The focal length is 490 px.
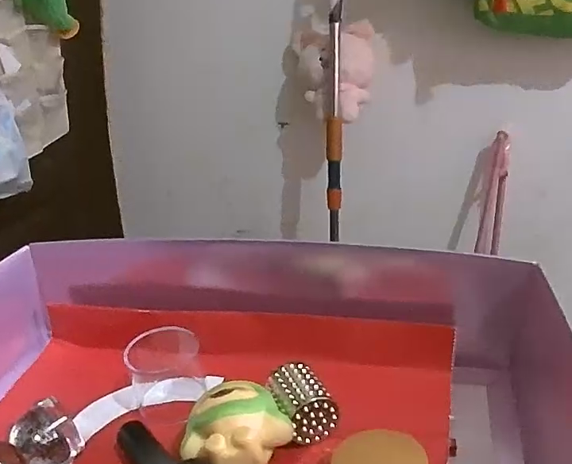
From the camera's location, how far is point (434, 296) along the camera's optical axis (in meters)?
0.243

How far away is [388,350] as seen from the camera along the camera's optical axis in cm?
24.4

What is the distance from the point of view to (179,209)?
140.9 centimetres

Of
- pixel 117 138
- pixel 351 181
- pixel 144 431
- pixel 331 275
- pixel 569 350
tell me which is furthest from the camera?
pixel 117 138

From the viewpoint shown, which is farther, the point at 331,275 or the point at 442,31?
the point at 442,31

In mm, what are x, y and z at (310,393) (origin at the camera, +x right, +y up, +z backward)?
(10, -70, -203)

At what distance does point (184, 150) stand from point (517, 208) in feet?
2.938

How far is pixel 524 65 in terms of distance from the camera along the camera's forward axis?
40.06 inches

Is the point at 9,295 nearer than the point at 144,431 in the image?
No

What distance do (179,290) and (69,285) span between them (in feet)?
0.268

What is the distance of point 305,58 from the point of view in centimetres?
110.8

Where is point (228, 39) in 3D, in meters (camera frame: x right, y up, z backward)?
(-0.159, 0.516, -1.214)

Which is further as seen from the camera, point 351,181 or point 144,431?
point 351,181

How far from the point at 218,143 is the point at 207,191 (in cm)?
14.2

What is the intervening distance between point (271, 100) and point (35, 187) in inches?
24.44

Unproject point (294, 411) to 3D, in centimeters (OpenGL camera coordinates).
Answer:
(0.3, -7.5, -19.6)

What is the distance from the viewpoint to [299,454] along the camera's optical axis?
194 mm

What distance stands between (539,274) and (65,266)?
0.278m

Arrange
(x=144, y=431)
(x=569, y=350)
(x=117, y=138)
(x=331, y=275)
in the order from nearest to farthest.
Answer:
(x=569, y=350), (x=144, y=431), (x=331, y=275), (x=117, y=138)

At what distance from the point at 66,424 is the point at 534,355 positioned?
0.221 meters

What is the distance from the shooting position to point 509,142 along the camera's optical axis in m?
1.089

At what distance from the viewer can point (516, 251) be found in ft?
3.858

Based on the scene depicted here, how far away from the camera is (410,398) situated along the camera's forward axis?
0.722 ft
